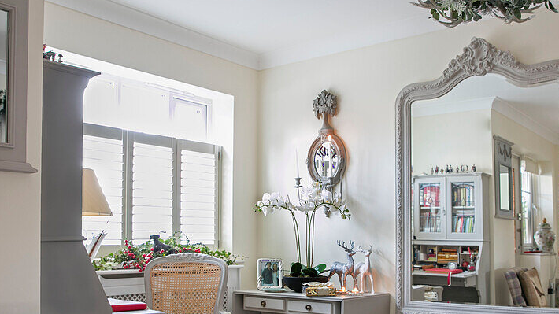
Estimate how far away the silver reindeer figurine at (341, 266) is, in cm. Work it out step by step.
Opposite edges: (343, 241), (344, 289)
Actual size: about 33.5 cm
Size in the image = sqrt((344 - 343)^2 + (289 - 241)^2) = 48 px
Focal length: about 590 px
Distance from the camera = focal length * actual size / size in the image = 590 * 33.5 / 48 = 411.8 cm
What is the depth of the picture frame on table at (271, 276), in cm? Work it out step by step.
Opposite edges: (270, 258), (270, 291)
Actual size: about 23.5 cm
Size in the image = 291 - 258 = 33 px
Distance from the camera = focal length * actual size / size in the image = 590 * 23.5 / 33 = 420.2 cm
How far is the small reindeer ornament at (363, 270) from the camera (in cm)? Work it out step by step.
Opposite edges: (362, 248), (364, 292)
Actual size: about 30.3 cm
Size in the image = sqrt((364 - 362)^2 + (292 - 248)^2) = 44 px
Distance from the camera = focal length * actual size / size in the image = 590 * 30.3 / 44 = 406.3 cm
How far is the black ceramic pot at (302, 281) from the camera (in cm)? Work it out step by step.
Opposite edges: (282, 281), (328, 280)
Actual size: about 31.2 cm
Size in the image = sqrt((328 - 282)^2 + (281 - 280)^2) = 46 px
Distance from the camera = focal length * actual size / size in the image = 590 * 31.2 / 46 = 400.2 cm
